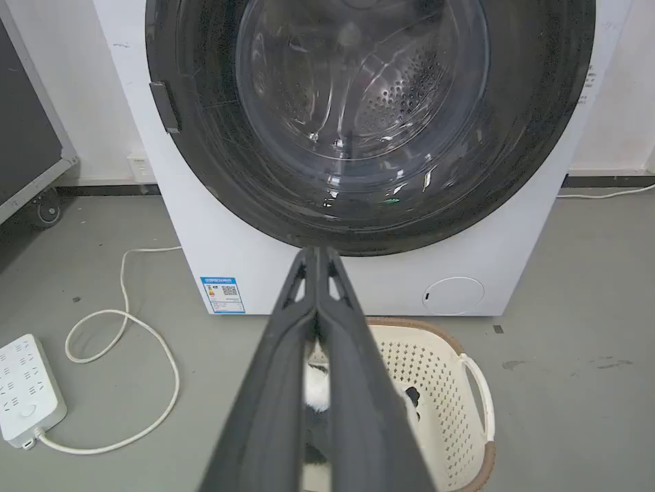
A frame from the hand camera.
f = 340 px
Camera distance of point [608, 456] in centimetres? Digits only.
50
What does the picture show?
A gripper points toward a white front-loading washing machine, with a cream laundry basket in front of it and a white power strip on the gray floor.
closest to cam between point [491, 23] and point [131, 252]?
point [491, 23]
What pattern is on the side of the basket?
Rows of small holes
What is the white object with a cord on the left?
It is a white power strip with several outlets.
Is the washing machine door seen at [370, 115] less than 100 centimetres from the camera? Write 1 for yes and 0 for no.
1
